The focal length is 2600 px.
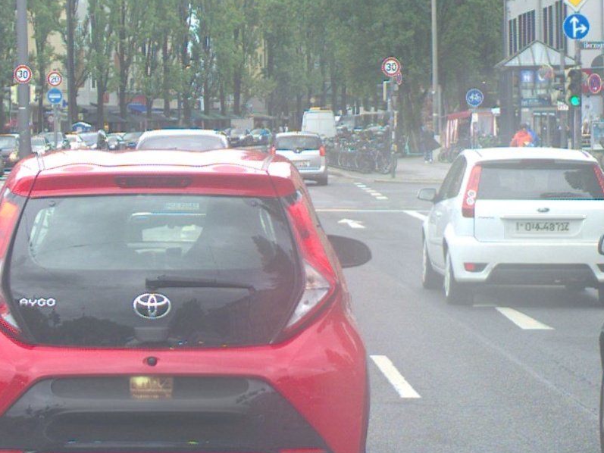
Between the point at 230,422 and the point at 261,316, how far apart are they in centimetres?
38

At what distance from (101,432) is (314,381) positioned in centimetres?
76

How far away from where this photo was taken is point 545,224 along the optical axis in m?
23.0

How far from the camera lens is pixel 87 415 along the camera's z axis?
8744mm

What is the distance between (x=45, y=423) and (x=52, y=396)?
0.34 feet

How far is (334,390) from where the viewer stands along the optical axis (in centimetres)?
905

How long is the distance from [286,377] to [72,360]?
2.45 feet

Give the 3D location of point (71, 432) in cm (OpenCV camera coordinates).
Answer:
(-80, 71, 901)

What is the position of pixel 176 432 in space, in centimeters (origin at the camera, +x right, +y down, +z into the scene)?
(-44, 71, 903)

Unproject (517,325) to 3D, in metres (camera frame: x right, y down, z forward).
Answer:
(1.76, 0.80, 21.33)

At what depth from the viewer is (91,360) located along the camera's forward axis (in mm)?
9012

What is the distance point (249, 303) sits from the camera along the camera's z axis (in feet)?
30.0

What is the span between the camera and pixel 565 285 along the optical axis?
2385cm

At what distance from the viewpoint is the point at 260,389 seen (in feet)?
29.6

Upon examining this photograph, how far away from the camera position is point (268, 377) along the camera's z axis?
9056 millimetres

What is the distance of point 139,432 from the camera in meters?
9.04

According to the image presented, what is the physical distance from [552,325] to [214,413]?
12502mm
